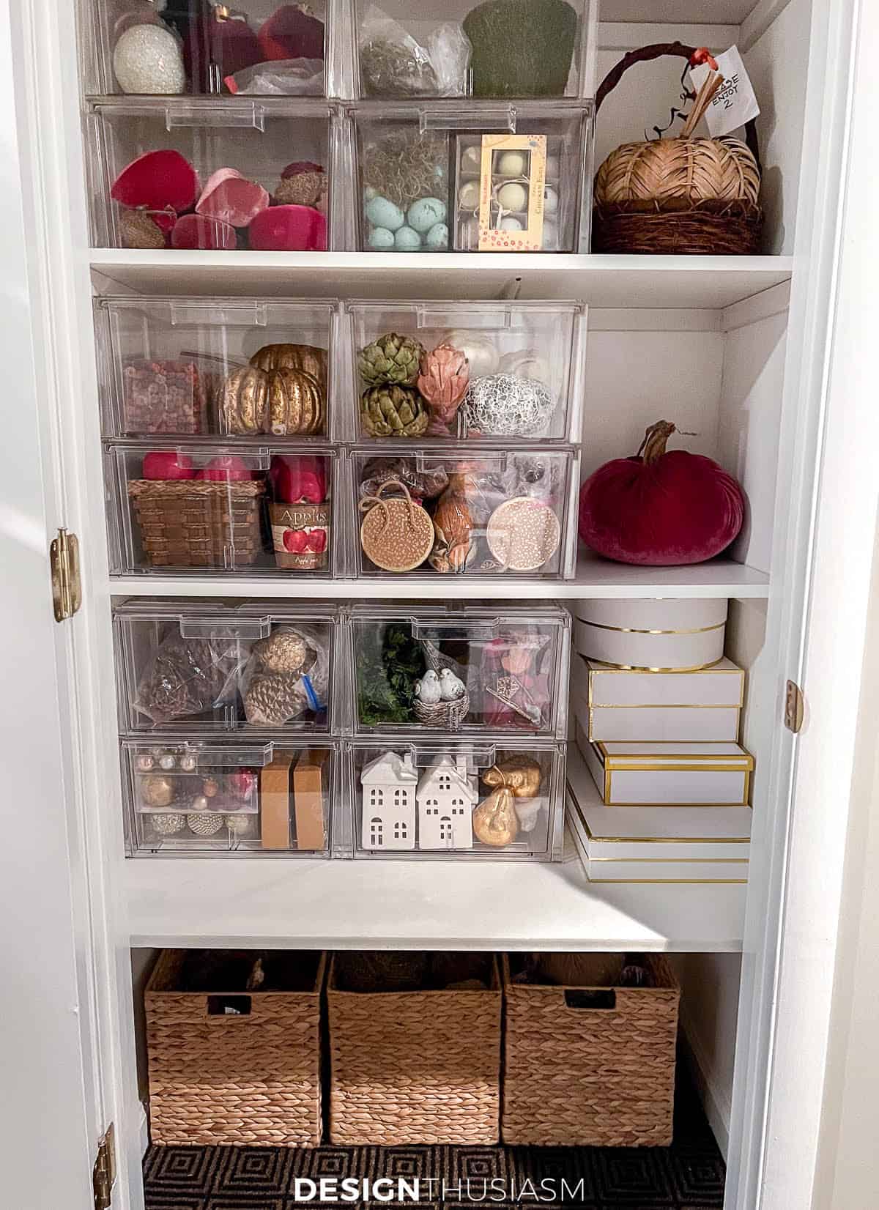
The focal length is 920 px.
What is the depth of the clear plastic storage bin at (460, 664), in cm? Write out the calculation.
Endpoints: (351, 667), (568, 672)
Real span: about 31.4 cm
Span in pixels = sqrt((568 - 351)^2 + (672 - 667)^2) = 217 px
Distance = focal length * real span / span in pixels = 920 * 31.4 / 217 = 133.1 cm
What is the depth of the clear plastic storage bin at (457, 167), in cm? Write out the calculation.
Endpoints: (354, 176), (593, 176)
Real span: about 29.9 cm
Span in pixels = 593 - 354 = 239 px
Distance = focal length * real span / span in pixels = 920 * 29.9 / 239 = 115.1 cm
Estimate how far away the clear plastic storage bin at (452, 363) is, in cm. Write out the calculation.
Endpoints: (352, 369), (584, 374)
Real span: about 30.7 cm
Span in pixels = sqrt((584 - 352)^2 + (374 - 369)^2) = 232 px
Distance = focal length * real span / span in pixels = 920 * 30.7 / 232 = 121.7 cm
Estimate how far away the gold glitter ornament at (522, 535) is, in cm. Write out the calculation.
Endpoints: (522, 496), (522, 573)
Real span: about 10.5 cm
Span in pixels = 573 - 496 = 77 px
Distance = focal length * real span / span in pixels = 920 * 10.5 / 77 = 125.5 cm
